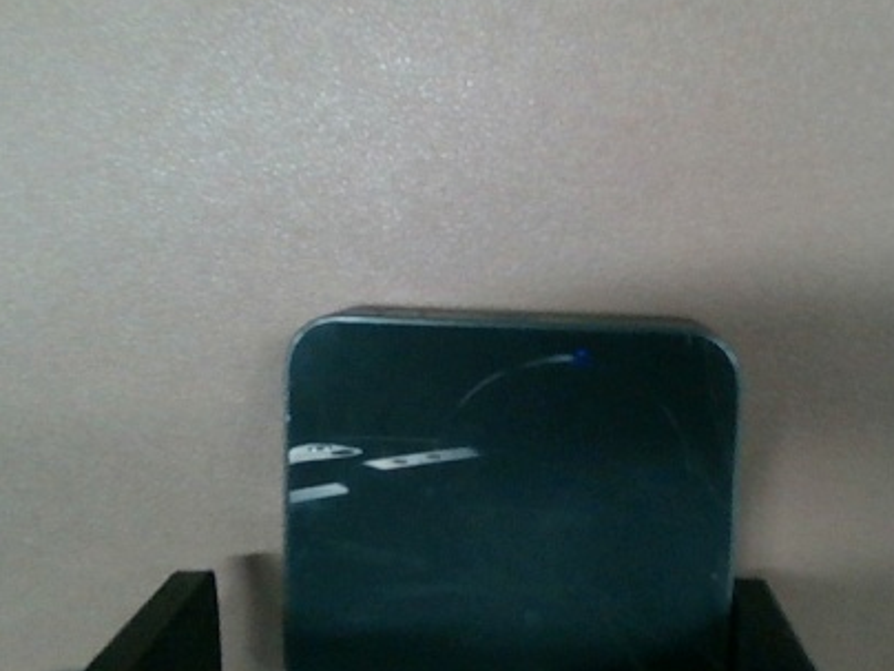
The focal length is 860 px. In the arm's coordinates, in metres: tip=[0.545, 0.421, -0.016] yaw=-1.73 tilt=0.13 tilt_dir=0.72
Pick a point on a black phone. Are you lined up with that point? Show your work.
Black phone: at (507, 528)
Going straight down, the gripper lands at: (478, 598)
Offset right in the image ≈ 0.009 m
Offset up in the image ≈ 0.022 m
Image right, in the arm's axes = (cos(yaw), sin(yaw)) = (cos(-1.73), sin(-1.73)) = (-0.159, -0.987)
Image up, in the arm's axes = (-sin(yaw), cos(yaw)) = (0.987, -0.159)
Move = offset right × image right + offset up × image up = 0.009 × (-0.159, -0.987) + 0.022 × (0.987, -0.159) = (0.020, -0.012) m
New position = tip + move = (0.545, 0.421) + (0.020, -0.012) = (0.565, 0.409) m
Length of the move = √(0.020² + (-0.012)²) = 0.023 m
Lined up (within 0.02 m)? 0.023 ≥ 0.02, so no
